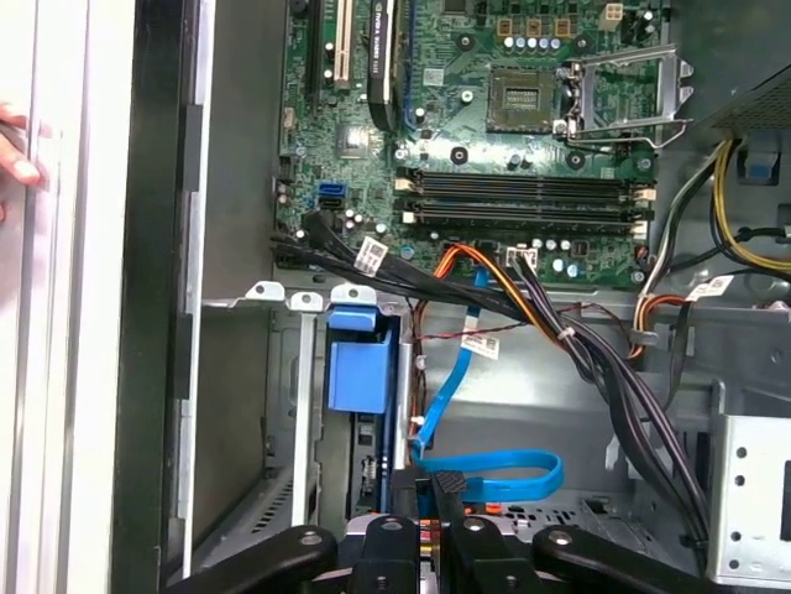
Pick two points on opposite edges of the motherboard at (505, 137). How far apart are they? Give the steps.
True size ≈ 24.2 cm
Edge pixels: (282, 122), (652, 147)
Size in pixels = √((652 - 282)² + (147 - 122)²) = 371 px
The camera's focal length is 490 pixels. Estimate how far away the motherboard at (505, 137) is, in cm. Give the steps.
Depth = focal length · true size / size in pixels = 490 · 24.2 / 371 = 32.0 cm
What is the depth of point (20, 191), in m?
0.367
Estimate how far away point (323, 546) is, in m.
0.103
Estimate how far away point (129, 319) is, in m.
0.175
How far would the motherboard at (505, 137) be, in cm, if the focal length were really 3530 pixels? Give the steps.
Depth = focal length · true size / size in pixels = 3530 · 24.2 / 371 = 230.3 cm
